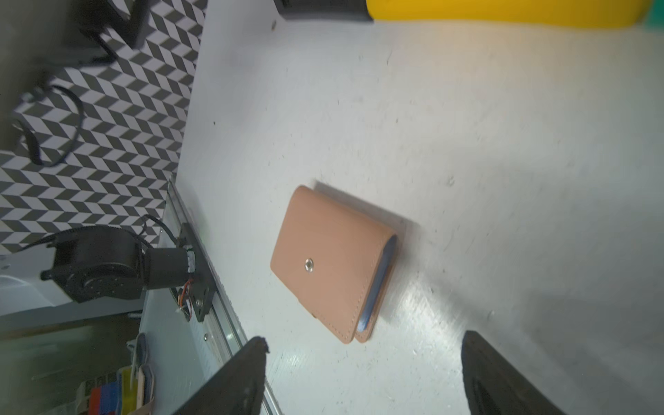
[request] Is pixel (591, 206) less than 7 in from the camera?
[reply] yes
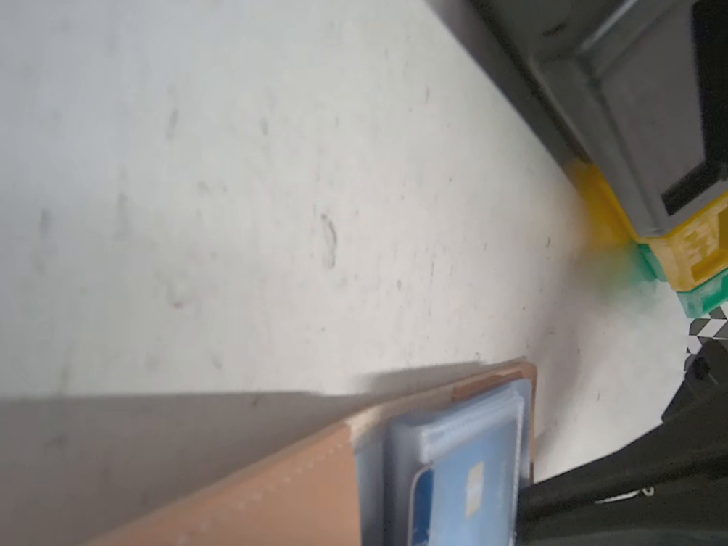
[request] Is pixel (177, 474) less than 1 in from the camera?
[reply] no
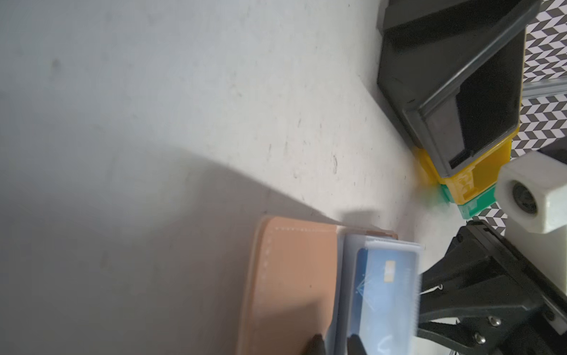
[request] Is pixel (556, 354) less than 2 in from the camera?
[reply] no
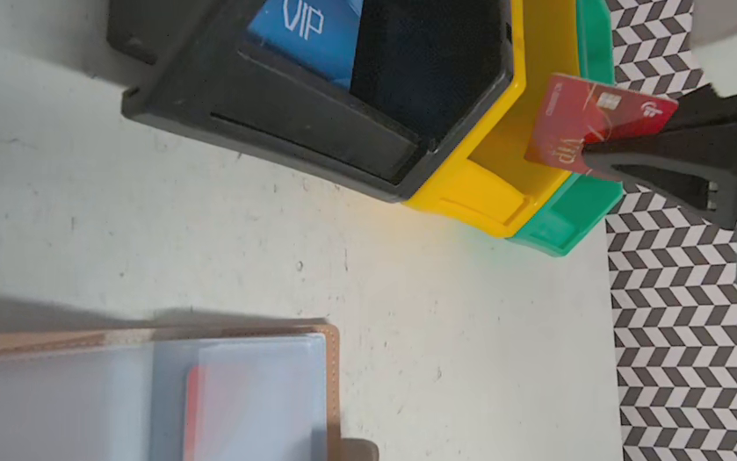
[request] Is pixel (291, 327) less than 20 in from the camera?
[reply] yes
